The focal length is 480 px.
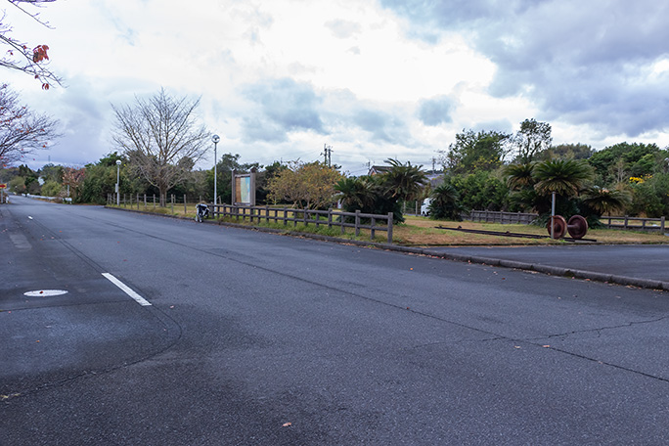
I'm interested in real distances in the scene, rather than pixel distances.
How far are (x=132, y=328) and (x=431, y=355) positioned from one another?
11.2 ft

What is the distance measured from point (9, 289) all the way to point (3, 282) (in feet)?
2.86

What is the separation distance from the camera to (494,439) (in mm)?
3061

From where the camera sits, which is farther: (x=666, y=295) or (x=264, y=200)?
(x=264, y=200)

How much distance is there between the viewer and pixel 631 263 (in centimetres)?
1262

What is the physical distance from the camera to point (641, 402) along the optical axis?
3.66m

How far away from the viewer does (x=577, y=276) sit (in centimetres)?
1047

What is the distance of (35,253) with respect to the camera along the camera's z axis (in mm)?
12273

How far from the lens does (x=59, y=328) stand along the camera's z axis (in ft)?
18.0

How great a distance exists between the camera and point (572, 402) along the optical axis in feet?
12.0

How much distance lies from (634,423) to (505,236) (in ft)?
65.7

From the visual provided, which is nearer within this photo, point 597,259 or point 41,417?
point 41,417

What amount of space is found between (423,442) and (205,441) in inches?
54.2

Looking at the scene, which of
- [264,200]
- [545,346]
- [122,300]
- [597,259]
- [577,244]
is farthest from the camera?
[264,200]

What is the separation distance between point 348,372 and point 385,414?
834 mm

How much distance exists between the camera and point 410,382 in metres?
3.97

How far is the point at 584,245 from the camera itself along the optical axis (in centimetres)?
1969

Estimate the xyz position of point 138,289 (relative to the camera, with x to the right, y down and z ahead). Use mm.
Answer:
(-3228, 1087, 7832)

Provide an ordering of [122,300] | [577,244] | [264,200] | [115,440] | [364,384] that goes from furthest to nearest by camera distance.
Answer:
[264,200] → [577,244] → [122,300] → [364,384] → [115,440]

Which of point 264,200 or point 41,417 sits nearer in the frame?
point 41,417

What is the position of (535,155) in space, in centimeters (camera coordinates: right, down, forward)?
(2753, -931, 6519)

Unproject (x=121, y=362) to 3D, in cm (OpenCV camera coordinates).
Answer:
(-196, 129, 439)

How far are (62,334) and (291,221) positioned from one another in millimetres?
17117
